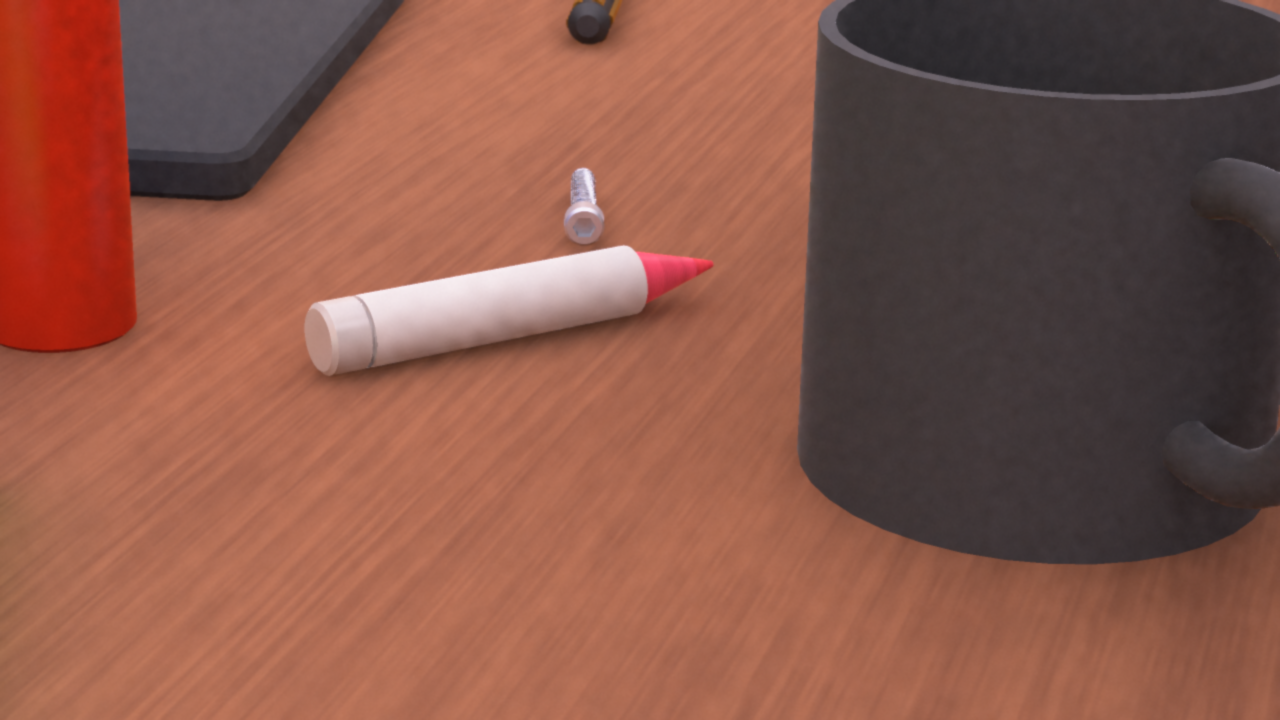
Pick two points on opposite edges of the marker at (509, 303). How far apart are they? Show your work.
Physical size ~ 1.4 cm
Opposite edges: (502, 268), (516, 337)
Apparent size = sqrt((516 - 502)**2 + (337 - 268)**2) = 70 px
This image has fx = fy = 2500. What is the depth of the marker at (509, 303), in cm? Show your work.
Distance = focal length * physical size / apparent size = 2500 * 1.4 / 70 = 50.0 cm
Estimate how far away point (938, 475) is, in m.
0.430
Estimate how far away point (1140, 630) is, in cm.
40.8
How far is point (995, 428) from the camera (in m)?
0.423
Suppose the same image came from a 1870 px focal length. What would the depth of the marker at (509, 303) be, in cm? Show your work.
Distance = focal length * physical size / apparent size = 1870 * 1.4 / 70 = 37.4 cm
